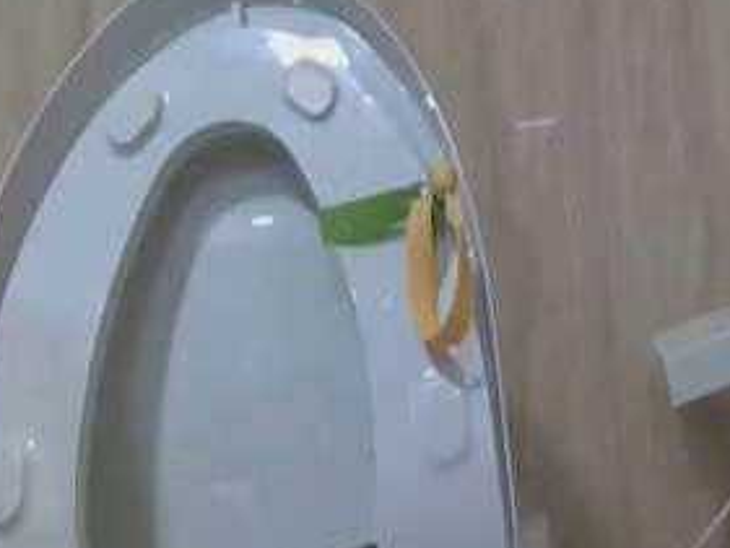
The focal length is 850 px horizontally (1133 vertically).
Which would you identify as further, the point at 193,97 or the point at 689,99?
the point at 689,99

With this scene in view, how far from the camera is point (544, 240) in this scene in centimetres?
95.3

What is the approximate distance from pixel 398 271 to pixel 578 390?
0.43 meters

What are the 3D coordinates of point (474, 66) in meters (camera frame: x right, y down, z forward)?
(0.124, -0.175, 0.953)

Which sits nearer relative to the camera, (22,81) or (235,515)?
(235,515)

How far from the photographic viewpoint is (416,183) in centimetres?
61.4

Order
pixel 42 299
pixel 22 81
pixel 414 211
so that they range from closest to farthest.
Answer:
1. pixel 414 211
2. pixel 42 299
3. pixel 22 81

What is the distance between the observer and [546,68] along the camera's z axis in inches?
36.87

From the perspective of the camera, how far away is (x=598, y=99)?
92.8 centimetres

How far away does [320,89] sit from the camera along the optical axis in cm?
66.0

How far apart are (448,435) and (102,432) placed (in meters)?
0.27

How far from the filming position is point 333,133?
0.65 meters

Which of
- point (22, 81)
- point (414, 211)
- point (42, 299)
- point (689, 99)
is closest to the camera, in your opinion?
point (414, 211)

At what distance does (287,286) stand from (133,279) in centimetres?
11.3

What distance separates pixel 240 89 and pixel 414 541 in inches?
11.57

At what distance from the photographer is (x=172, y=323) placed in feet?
2.29

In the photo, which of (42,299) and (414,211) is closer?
(414,211)

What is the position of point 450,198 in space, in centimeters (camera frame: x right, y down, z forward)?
(6.1, -4.0, 59.4)

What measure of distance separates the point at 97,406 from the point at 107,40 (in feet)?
0.71

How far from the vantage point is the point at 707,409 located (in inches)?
36.14

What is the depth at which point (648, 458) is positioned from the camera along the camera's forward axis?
94.1 cm

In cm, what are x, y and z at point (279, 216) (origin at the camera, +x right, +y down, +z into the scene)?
(-6.3, -3.3, 69.1)

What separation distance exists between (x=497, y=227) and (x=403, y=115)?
337 millimetres
